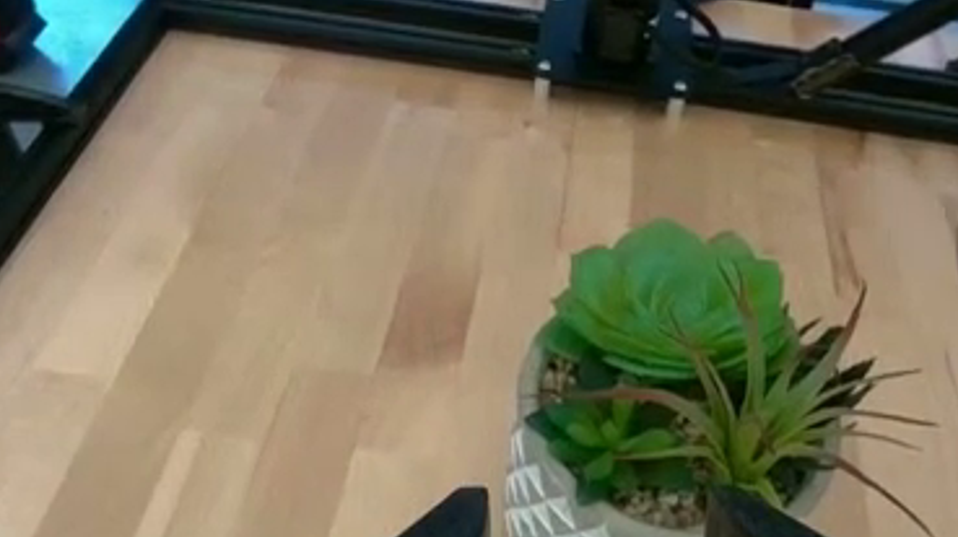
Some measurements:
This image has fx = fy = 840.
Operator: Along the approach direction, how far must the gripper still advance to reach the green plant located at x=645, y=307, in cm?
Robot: Around 21.7 cm to go.
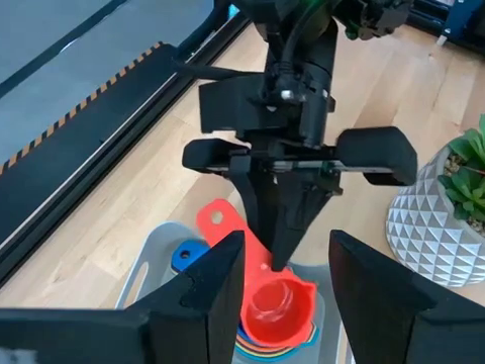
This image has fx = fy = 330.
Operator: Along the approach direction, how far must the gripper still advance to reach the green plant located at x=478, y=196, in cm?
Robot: Around 16.1 cm to go.
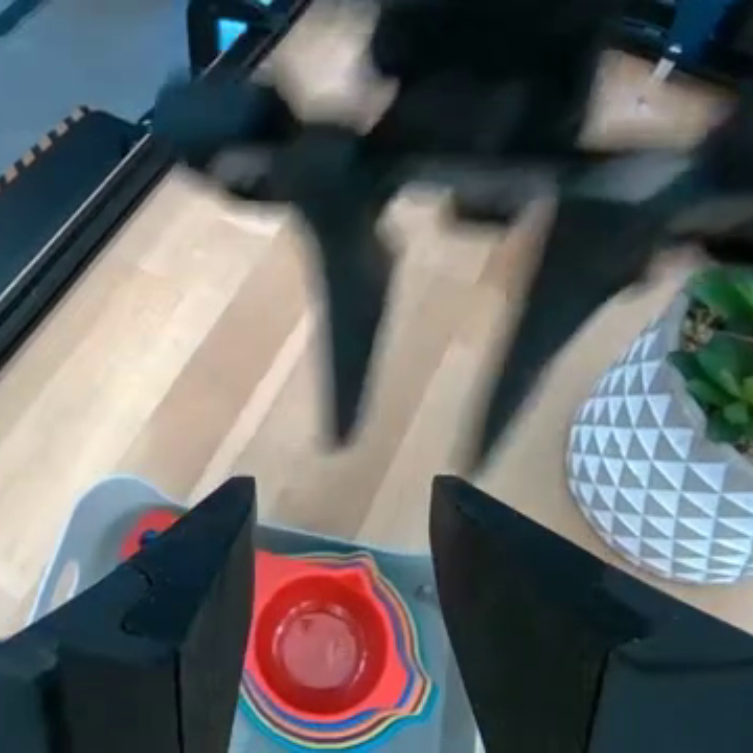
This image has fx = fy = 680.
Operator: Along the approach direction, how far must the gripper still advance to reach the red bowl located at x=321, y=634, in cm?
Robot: Around 14.8 cm to go.
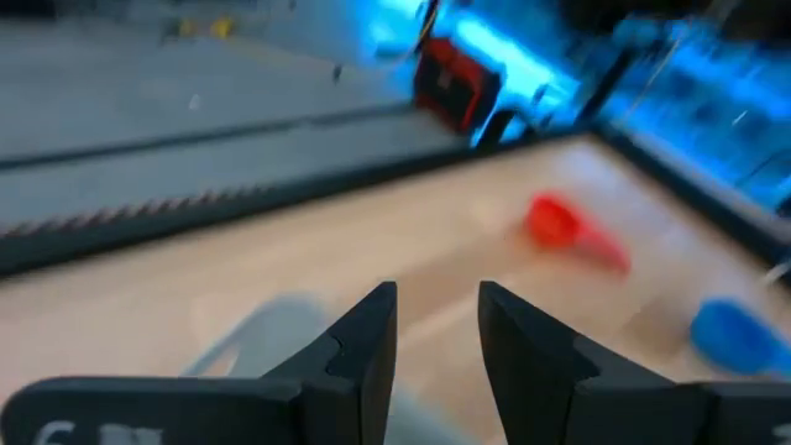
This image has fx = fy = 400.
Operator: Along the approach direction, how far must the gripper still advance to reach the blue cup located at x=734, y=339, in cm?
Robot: Around 21.6 cm to go.
